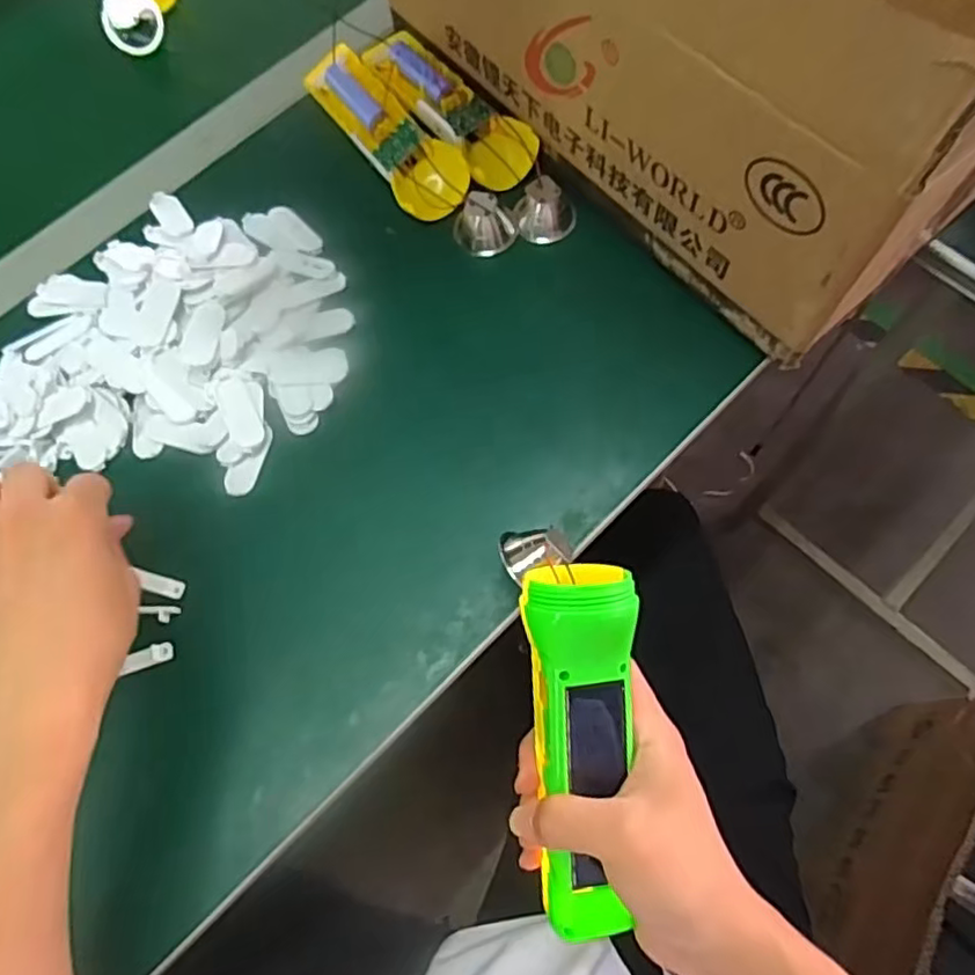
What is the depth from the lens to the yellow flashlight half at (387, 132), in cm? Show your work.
Opposite edges: (314, 66), (458, 206)
Physical span across the view ≈ 14.4 cm
Span in pixels = √((458 − 314)² + (206 − 66)²) = 201 px
Focal length ≈ 700 px
Distance from the camera = focal length × physical span ÷ span in pixels = 700 × 14.4 ÷ 201 = 50.1 cm
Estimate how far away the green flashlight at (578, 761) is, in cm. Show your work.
Opposite edges: (578, 563), (578, 942)
Physical span across the view ≈ 17.1 cm
Span in pixels = 942 − 563 = 379 px
Distance from the camera = focal length × physical span ÷ span in pixels = 700 × 17.1 ÷ 379 = 31.6 cm
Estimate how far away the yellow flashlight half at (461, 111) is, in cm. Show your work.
Opposite edges: (382, 39), (524, 180)
Physical span across the view ≈ 14.4 cm
Span in pixels = √((524 − 382)² + (180 − 39)²) = 200 px
Distance from the camera = focal length × physical span ÷ span in pixels = 700 × 14.4 ÷ 200 = 50.4 cm
